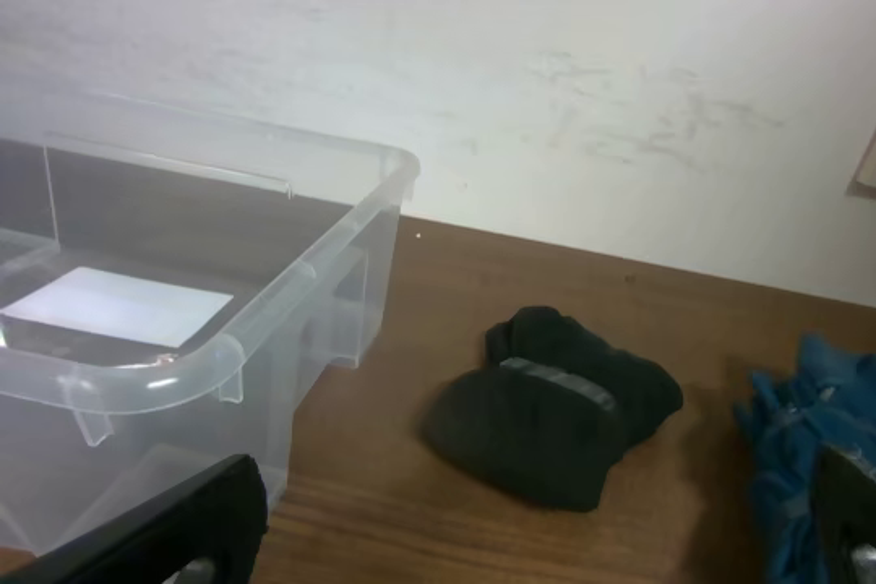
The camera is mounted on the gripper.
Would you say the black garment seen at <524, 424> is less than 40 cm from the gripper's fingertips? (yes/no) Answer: yes
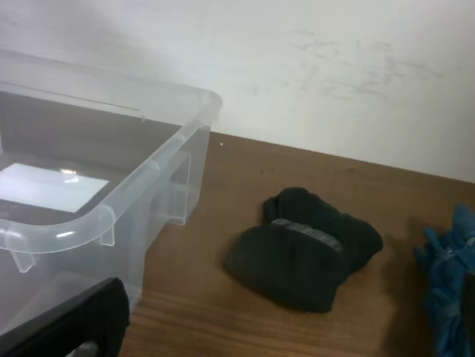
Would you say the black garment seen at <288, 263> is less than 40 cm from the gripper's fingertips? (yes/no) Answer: yes
